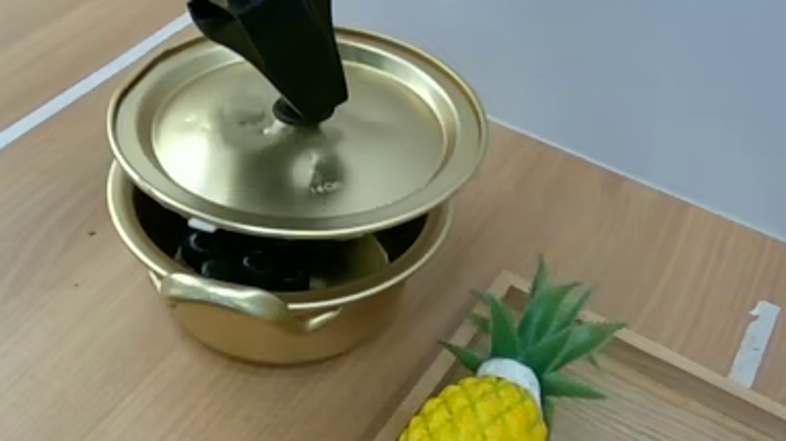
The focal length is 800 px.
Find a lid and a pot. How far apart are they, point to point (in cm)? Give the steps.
Lid: at (199, 143), depth: about 35.2 cm
Pot: at (310, 334), depth: about 37.2 cm
Offset in the image plane: about 9.8 cm
Depth offset = 37.2 - 35.2 = 2.0 cm
Straight-line distance = sqrt(offset in the image plane^2 + depth offset^2) = sqrt(9.8^2 + 2.0^2) = 10.0 cm
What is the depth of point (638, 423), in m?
0.38
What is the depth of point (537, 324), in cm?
34.6
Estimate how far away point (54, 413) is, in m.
0.38
